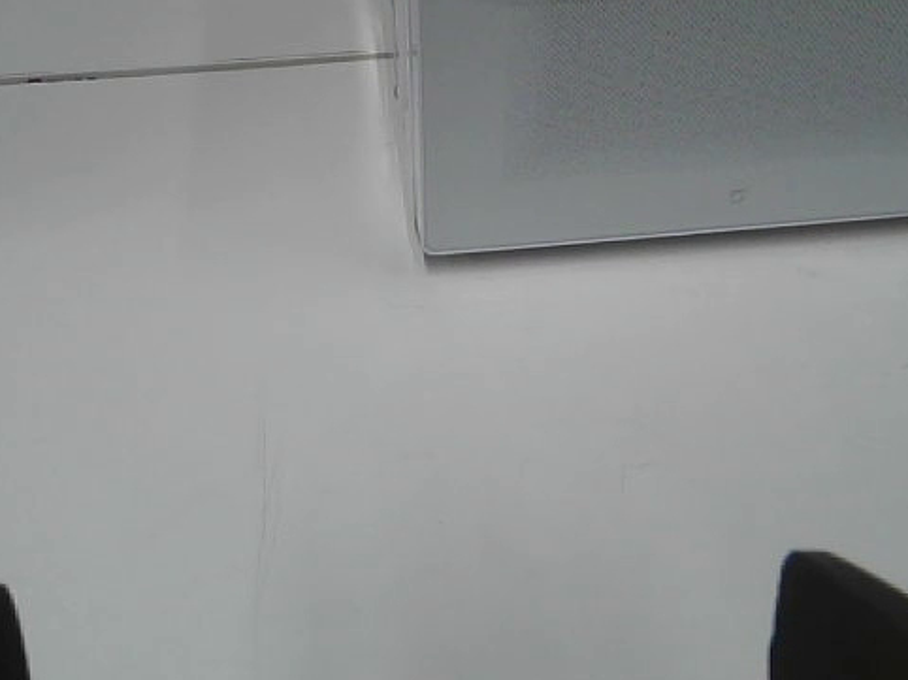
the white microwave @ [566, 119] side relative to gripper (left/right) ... Right.
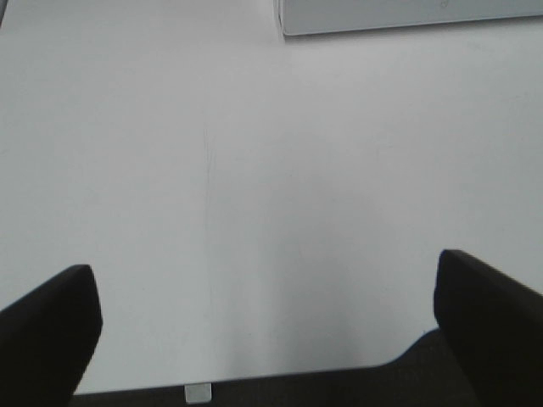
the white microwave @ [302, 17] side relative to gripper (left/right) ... Right.
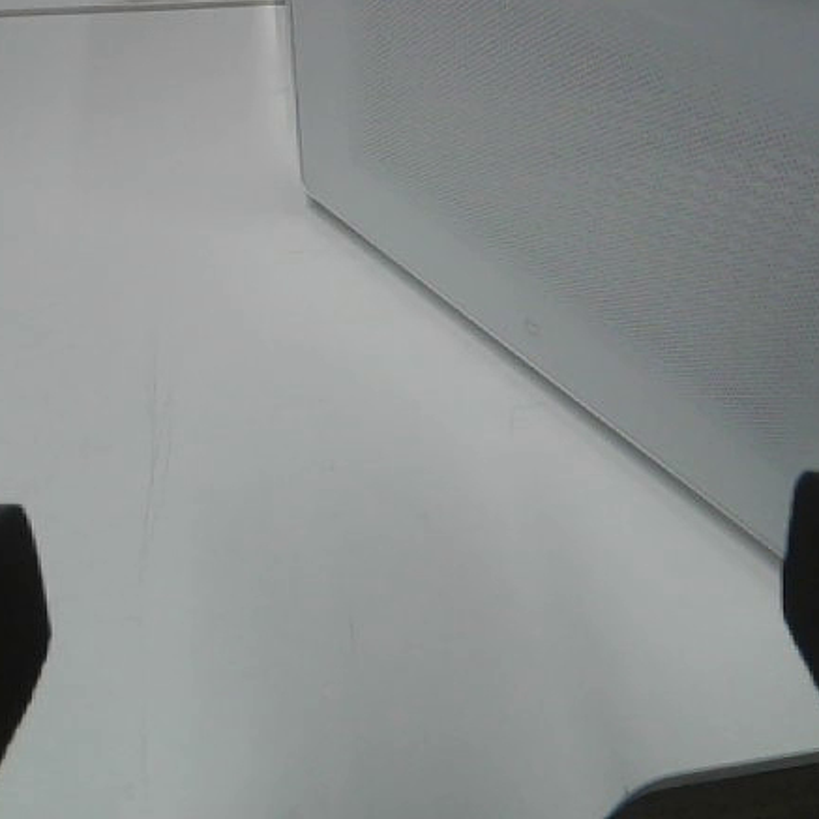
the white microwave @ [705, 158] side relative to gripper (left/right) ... Right.
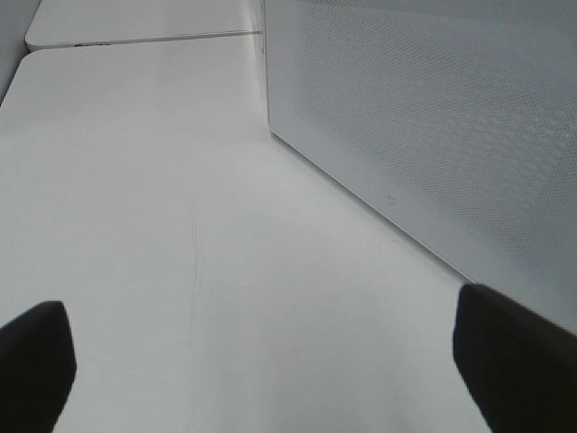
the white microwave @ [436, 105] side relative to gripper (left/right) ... Right.
